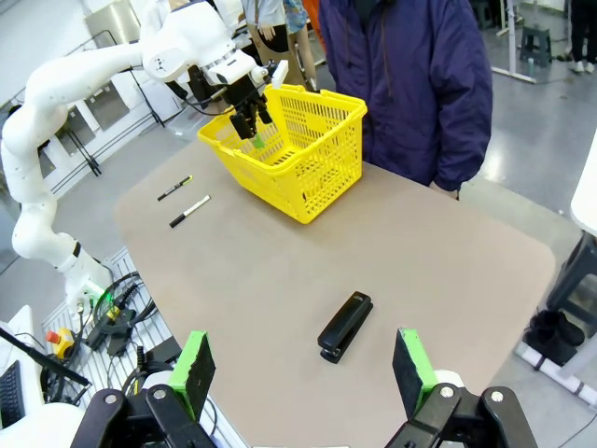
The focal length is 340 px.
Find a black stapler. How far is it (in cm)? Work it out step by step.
Position in the image: (334, 340)
Endpoints: (323, 357), (363, 294)
Size in pixels = √((363 − 323)² + (357 − 294)²) = 75 px
Actual size ≈ 11.8 cm
Depth = focal length × actual size ÷ size in pixels = 340 × 11.8 ÷ 75 = 53.5 cm
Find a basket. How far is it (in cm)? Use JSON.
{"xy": [303, 159], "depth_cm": 58.5}
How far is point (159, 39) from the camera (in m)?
0.52
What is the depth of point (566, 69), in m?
2.41
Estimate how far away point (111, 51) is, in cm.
57.1
